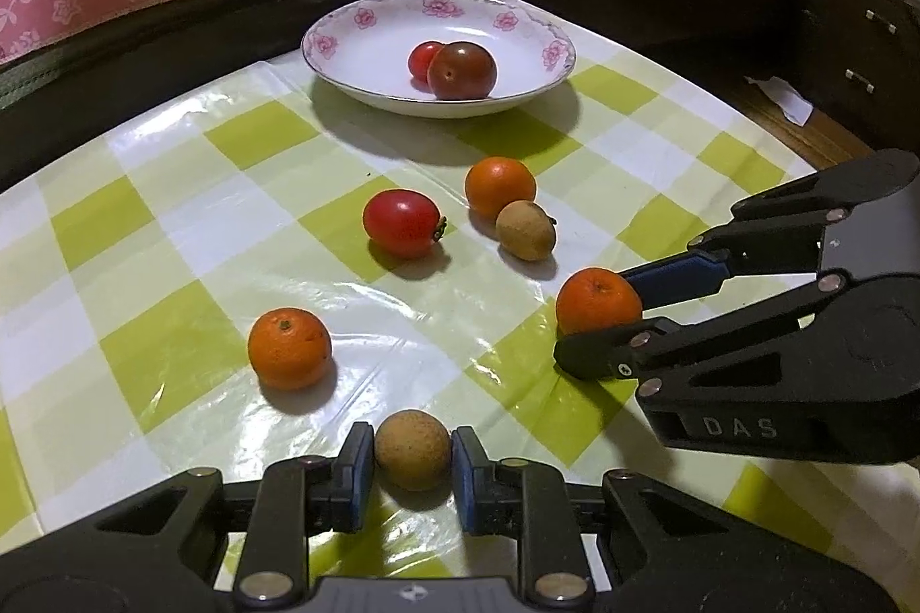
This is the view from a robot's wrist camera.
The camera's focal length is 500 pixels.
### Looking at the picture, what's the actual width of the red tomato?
Maybe 1.4 inches.

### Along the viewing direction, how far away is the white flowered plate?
About 12.4 inches.

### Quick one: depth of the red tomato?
Close to 8.2 inches.

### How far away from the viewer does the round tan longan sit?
Maybe 5.5 inches.

